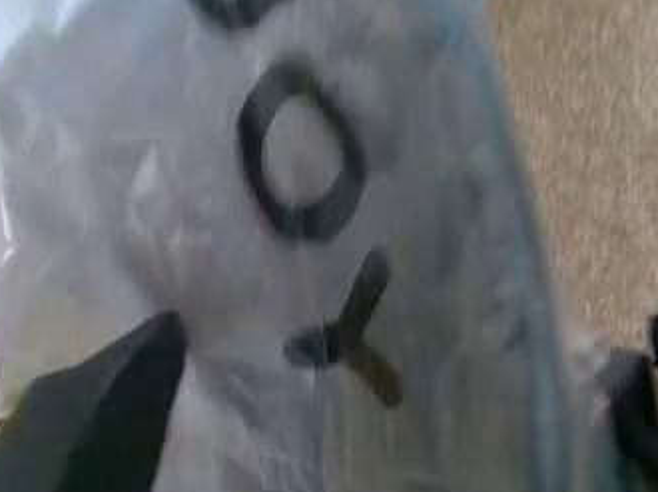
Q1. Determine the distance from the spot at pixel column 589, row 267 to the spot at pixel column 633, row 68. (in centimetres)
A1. They're about 8.1 cm apart.

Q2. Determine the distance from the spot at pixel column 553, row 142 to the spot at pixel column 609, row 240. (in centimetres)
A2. They're about 4.8 cm apart.

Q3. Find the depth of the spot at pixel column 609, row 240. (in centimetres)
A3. About 33.4 cm.

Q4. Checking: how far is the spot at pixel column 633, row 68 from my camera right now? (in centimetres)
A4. The depth is 34.0 cm.

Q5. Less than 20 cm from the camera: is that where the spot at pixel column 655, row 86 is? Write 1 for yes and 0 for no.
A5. 0

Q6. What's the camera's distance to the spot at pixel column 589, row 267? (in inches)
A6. It's 13.1 in away.

